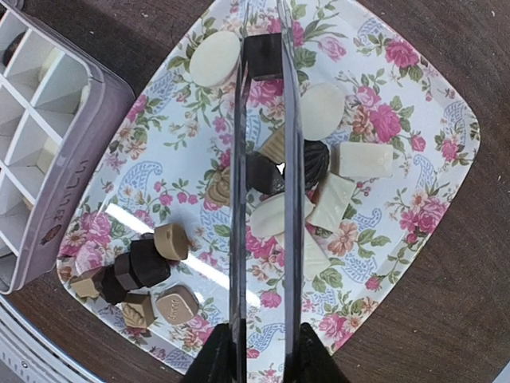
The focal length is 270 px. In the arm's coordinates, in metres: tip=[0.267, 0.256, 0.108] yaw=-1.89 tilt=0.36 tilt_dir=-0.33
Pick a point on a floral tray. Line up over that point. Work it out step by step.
Floral tray: pixel (414, 120)
Spot straight below the gripper: (262, 263)
Gap right in the picture ~ 0.112 m
Gap up in the picture ~ 0.098 m
Picture right, in the arm's axes = (cos(yaw), sin(yaw)) = (cos(-1.89), sin(-1.89)) = (-0.314, -0.949)
Picture up, in the arm's axes = (-sin(yaw), cos(yaw)) = (0.949, -0.314)
Move = gap right * picture right + gap up * picture up = 0.112 * (-0.314, -0.949) + 0.098 * (0.949, -0.314) = (0.058, -0.137) m
New position = tip + move = (0.267, 0.256) + (0.058, -0.137) = (0.325, 0.119) m
Length of the move = sqrt(0.058**2 + (-0.137)**2) = 0.149 m
Lined up before moving (within 0.02 m)? 0.149 >= 0.02, so no
